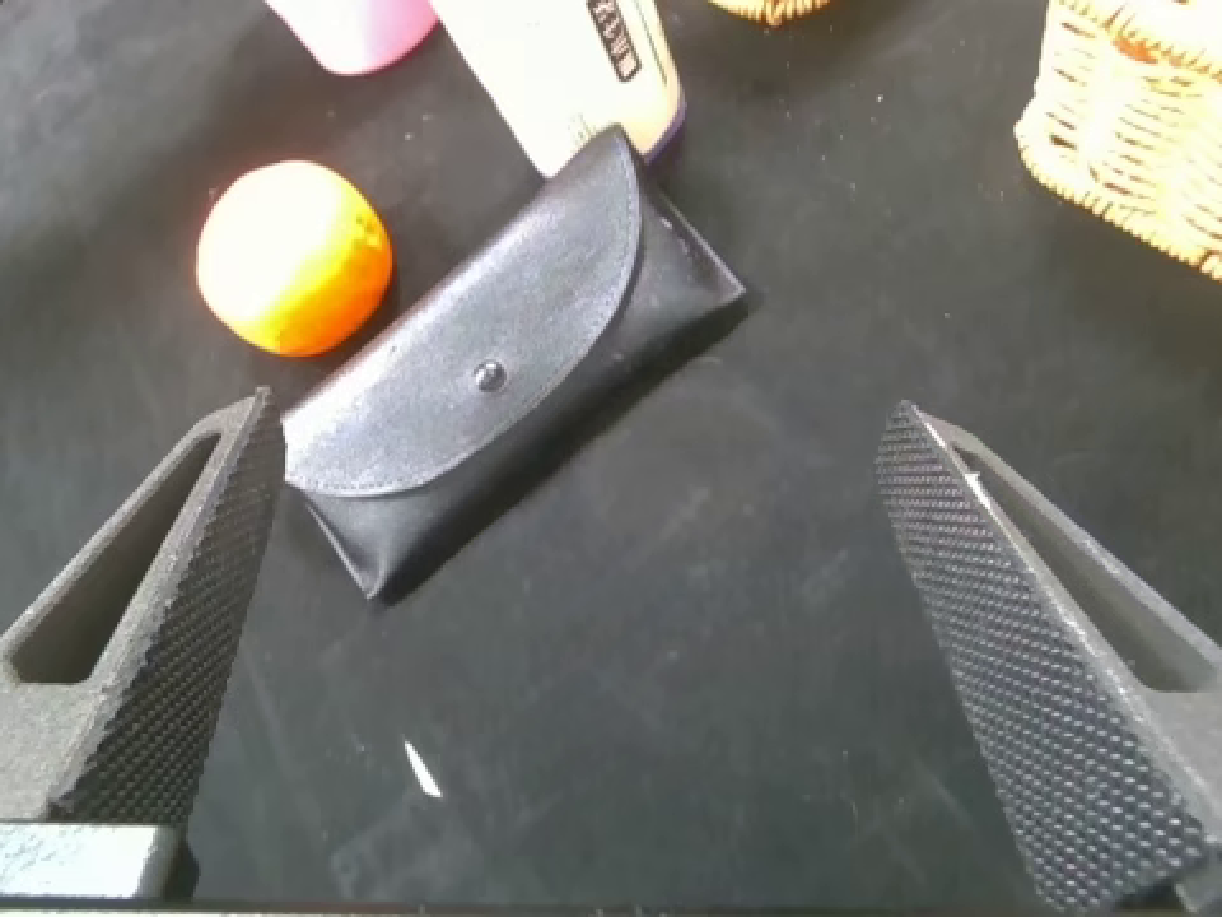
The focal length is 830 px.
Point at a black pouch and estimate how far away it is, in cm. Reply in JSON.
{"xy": [500, 396], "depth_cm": 26.3}
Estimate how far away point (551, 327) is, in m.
0.262
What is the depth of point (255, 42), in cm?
45.5
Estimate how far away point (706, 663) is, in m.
0.232
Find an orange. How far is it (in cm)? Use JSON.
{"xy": [294, 255], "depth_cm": 30.5}
